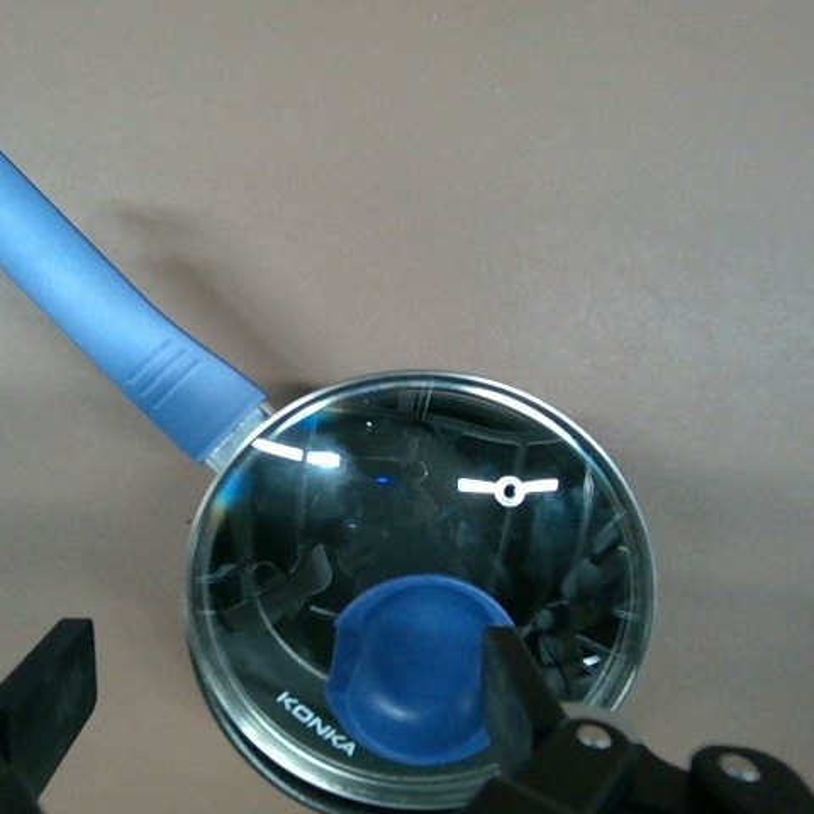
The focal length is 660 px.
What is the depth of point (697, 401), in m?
0.32
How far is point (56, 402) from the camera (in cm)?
33.4
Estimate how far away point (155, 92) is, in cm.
32.3
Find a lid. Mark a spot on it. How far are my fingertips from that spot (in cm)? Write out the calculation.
Where the fingertips would meet: at (289, 662), depth ≈ 16.4 cm
Lid: at (402, 512), depth ≈ 23.2 cm
Forward = object depth - fingertip depth = 23.2 - 16.4 = 6.8 cm
Right of the fingertips ≈ 3.6 cm
Down from the fingertips ≈ -2.7 cm
Distance = √(forward² + right² + down²) = √(6.8² + 3.6² + (-2.7)²) = 8.2 cm
